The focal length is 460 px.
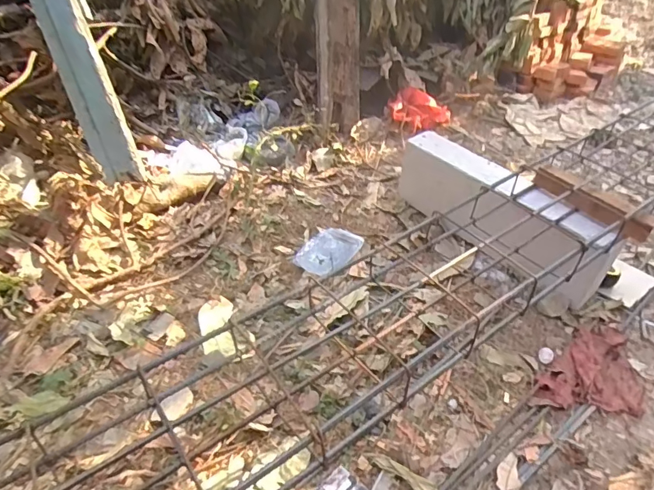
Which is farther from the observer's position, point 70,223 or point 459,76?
point 459,76

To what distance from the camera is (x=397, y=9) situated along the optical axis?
1.476 m

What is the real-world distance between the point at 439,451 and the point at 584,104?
151.4 cm

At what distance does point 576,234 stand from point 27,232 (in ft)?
4.070

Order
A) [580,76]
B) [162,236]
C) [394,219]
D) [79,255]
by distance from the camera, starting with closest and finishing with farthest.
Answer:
[79,255]
[162,236]
[394,219]
[580,76]

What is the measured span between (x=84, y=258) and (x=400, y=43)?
119.3 cm

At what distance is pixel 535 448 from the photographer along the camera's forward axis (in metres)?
0.836

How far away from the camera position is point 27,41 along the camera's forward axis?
1111 mm

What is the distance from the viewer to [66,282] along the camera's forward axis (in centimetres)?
103.0

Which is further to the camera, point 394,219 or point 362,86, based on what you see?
point 362,86

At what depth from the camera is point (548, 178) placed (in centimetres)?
105.9

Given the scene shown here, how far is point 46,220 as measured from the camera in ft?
3.502

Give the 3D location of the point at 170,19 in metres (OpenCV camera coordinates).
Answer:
(-0.461, -0.663, 1.359)

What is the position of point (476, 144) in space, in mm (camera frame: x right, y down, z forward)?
(496, -335, 1538)

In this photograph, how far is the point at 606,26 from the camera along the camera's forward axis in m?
1.979

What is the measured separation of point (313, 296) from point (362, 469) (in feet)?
1.275

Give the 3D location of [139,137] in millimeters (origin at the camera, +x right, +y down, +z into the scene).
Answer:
(-547, -312, 1349)

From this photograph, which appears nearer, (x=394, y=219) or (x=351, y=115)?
(x=394, y=219)

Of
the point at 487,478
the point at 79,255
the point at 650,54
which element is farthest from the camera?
the point at 650,54

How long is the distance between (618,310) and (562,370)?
0.833ft

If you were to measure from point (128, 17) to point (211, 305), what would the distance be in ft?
2.850

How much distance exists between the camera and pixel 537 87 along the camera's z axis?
179.4 centimetres

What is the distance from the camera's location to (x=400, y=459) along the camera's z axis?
0.816m
